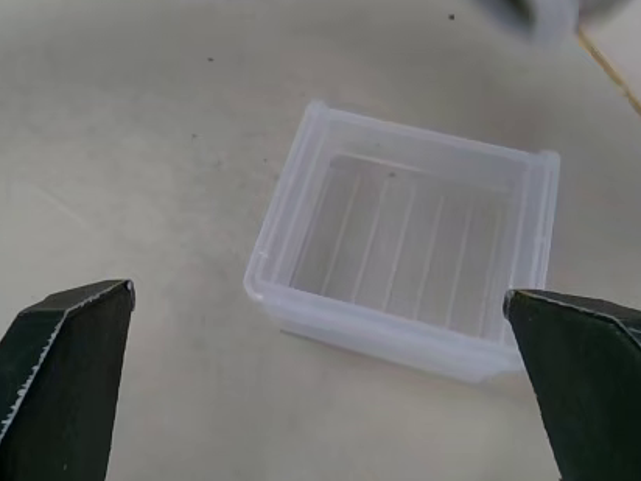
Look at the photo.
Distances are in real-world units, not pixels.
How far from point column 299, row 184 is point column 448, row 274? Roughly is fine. 0.07 meters
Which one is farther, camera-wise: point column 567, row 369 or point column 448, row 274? point column 448, row 274
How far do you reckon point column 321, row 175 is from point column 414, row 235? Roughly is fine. 0.05 meters
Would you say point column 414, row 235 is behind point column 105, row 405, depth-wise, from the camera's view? yes
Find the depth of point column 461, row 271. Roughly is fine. 0.25 meters
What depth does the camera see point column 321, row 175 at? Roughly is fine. 0.27 meters
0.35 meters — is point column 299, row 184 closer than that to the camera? yes
